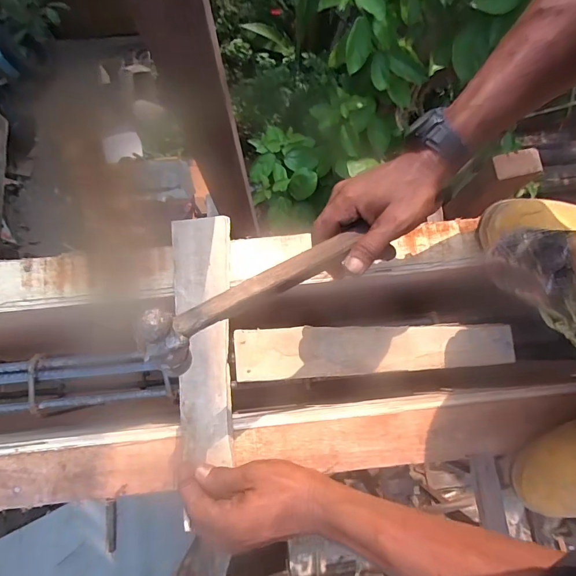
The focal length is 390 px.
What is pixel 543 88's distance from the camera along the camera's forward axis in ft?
1.09

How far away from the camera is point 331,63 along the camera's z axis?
1.22 metres

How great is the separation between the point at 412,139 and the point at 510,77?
0.09m

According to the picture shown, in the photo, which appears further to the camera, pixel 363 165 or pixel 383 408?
pixel 363 165

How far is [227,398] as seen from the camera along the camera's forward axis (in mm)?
436

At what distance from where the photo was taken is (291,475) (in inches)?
13.96

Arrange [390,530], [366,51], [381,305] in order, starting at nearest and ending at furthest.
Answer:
[390,530] < [381,305] < [366,51]

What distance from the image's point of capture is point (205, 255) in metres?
0.46

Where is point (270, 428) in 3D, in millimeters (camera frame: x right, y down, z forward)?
(-20, 159, 443)

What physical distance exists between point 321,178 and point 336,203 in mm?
1198

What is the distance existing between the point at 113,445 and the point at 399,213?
39.3 centimetres

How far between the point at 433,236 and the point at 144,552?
211.0cm

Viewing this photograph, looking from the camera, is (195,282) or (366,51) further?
(366,51)

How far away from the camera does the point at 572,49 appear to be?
310 millimetres

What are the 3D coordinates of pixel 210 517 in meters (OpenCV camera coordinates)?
(-0.067, 0.198, 0.337)

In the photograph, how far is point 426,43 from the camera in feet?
3.82

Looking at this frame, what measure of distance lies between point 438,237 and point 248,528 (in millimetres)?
382

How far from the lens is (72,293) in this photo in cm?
47.3

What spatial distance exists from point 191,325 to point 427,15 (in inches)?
50.43

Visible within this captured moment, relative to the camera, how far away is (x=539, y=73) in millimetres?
319

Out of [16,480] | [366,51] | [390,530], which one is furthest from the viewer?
[366,51]

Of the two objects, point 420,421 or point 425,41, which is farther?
point 425,41

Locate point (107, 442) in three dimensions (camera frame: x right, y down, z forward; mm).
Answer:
(-202, 174, 438)
